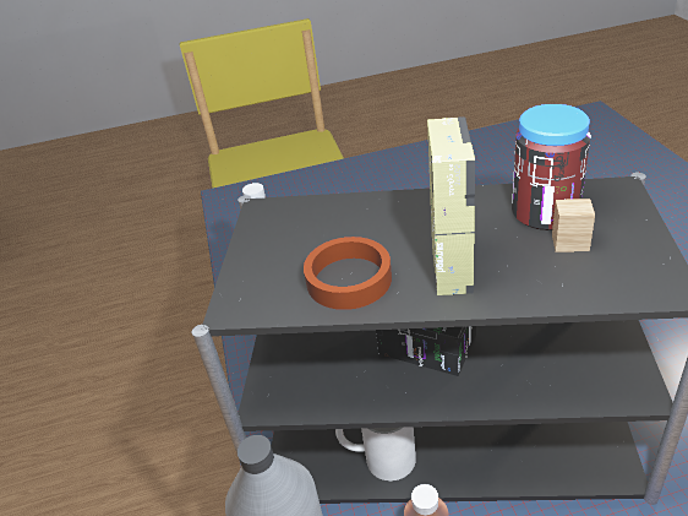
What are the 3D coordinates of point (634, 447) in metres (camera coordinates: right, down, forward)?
(0.396, 0.259, 0.862)

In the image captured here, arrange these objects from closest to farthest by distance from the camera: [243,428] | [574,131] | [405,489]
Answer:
[574,131] < [243,428] < [405,489]

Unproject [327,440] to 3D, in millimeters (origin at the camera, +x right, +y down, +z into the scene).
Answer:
(-24, 264, 933)

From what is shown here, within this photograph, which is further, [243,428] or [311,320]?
[243,428]

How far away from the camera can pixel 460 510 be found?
0.835 m

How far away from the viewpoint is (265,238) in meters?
0.784

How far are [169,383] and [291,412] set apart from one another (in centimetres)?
138.7

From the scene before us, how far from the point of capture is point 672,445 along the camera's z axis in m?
0.729

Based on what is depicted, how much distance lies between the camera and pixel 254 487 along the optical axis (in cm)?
58.1

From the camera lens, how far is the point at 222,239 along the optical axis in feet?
4.500

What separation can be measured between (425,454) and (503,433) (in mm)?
116

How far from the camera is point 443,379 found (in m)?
0.788

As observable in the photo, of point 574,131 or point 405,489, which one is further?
point 405,489

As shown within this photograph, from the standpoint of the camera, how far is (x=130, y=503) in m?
1.739

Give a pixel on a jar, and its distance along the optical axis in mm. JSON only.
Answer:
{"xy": [549, 162], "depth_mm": 672}

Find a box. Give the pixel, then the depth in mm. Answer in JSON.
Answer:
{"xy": [452, 204], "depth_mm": 595}

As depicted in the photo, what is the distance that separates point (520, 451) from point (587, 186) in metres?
0.372

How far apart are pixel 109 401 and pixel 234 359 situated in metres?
1.115

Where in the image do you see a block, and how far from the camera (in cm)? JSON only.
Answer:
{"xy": [573, 224], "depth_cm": 67.6}

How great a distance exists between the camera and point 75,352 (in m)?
2.219
